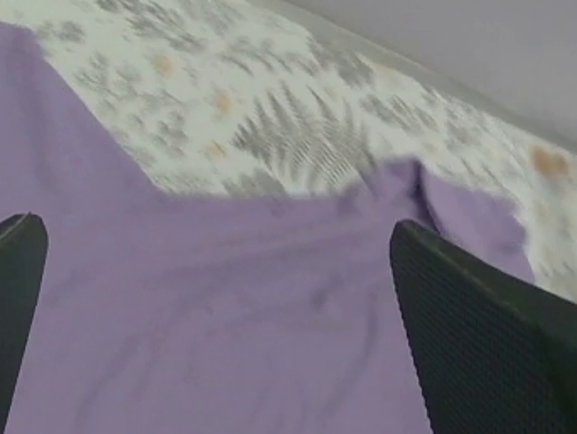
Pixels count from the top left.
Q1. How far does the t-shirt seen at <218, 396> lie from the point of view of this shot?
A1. roughly 45.1 centimetres

